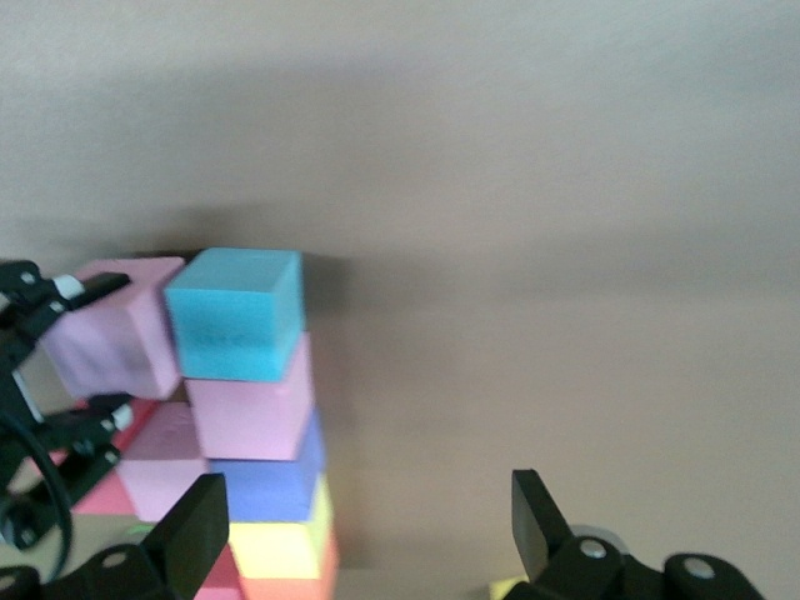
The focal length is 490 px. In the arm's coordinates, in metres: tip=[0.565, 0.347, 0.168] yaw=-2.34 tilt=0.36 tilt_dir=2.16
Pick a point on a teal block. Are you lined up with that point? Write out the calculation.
Teal block: pixel (239, 314)
Where the gripper would land: (402, 277)
Error right in the image ≈ -0.085 m
Error up in the image ≈ 0.004 m
Image right, in the arm's axes = (cos(yaw), sin(yaw)) = (cos(-2.34), sin(-2.34)) = (-0.696, -0.718)
Image up, in the arm's axes = (-sin(yaw), cos(yaw)) = (0.718, -0.696)
Move = error right · image right + error up · image up = -0.085 · (-0.696, -0.718) + 0.004 · (0.718, -0.696) = (0.062, 0.058) m
Target = tip + move = (0.565, 0.347) + (0.062, 0.058) = (0.627, 0.405) m
Length of the move = √(0.062² + 0.058²) = 0.085 m
Lined up (within 0.02 m)? 0.085 ≥ 0.02, so no
